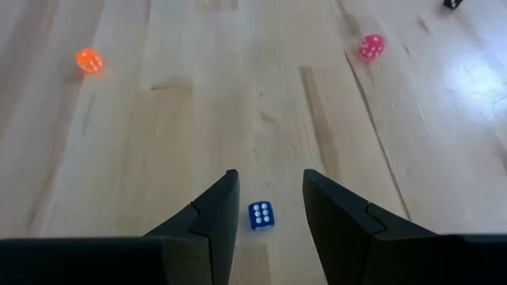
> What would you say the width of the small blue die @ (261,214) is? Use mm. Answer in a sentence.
The small blue die @ (261,214) is roughly 14 mm across.
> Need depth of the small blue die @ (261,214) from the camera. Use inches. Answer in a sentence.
The z-distance from the camera to the small blue die @ (261,214) is 5.8 in.
